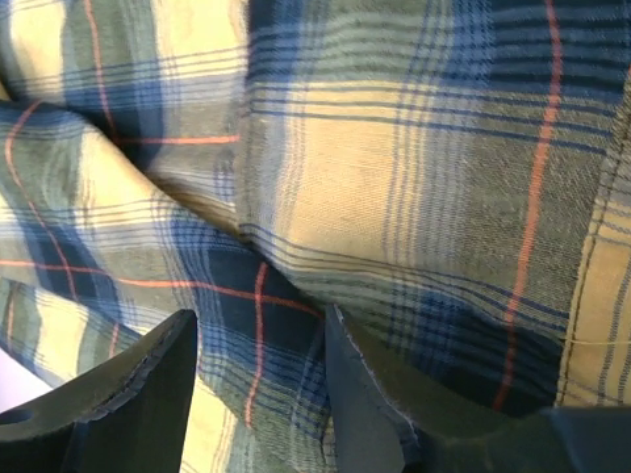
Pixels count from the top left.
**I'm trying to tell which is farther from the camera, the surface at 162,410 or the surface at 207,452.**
The surface at 207,452 is the farther one.

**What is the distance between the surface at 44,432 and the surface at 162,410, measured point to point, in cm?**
They're about 3.5 centimeters apart.

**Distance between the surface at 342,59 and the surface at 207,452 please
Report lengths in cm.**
Close to 14.9 centimeters.

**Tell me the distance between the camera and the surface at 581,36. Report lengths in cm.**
Its depth is about 9.8 centimeters.

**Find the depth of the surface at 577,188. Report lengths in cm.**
Somewhere near 10.3 centimeters.

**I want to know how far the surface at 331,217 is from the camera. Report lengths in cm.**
13.5 centimeters.

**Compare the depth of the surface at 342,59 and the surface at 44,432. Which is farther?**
It would be the surface at 342,59.

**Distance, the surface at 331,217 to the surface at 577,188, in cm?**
5.6 centimeters

